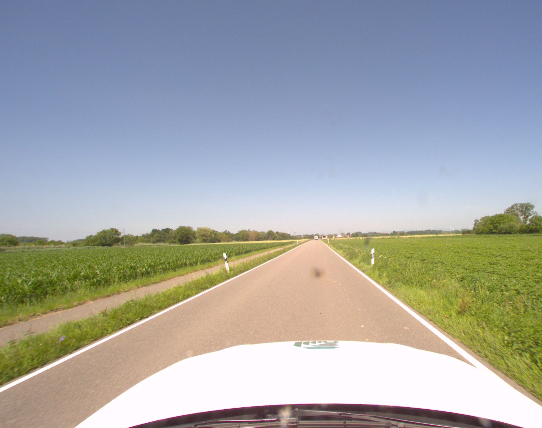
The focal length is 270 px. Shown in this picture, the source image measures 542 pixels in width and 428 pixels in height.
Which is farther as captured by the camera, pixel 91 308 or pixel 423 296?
pixel 91 308

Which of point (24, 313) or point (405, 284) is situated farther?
point (24, 313)

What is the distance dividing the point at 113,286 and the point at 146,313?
690 cm

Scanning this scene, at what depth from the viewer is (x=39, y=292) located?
9998 mm

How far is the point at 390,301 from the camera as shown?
5929 millimetres

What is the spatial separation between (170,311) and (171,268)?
1207 cm

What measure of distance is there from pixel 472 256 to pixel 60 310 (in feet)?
63.6

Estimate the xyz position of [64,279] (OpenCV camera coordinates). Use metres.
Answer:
(-7.90, 2.57, 11.93)

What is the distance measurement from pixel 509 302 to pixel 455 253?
51.2ft

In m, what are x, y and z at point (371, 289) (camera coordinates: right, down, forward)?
(2.94, 2.16, 7.50)

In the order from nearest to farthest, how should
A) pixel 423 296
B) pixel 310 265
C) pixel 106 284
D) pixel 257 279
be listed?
pixel 423 296 → pixel 257 279 → pixel 106 284 → pixel 310 265

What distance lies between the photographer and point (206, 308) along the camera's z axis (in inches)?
258

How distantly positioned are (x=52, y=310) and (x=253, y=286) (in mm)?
5793

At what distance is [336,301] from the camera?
623 cm

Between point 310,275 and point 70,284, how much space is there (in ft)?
28.7

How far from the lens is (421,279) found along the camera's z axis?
276 inches

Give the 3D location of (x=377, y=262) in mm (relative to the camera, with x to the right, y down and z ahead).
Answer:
(4848, 2175, 11718)

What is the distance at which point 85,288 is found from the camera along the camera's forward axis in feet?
38.0

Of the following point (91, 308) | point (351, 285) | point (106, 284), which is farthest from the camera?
point (106, 284)

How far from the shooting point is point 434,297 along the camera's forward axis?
5.39 metres

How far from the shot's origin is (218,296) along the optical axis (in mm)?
8108

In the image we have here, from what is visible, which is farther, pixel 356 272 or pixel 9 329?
pixel 356 272

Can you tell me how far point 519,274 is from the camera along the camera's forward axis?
754cm
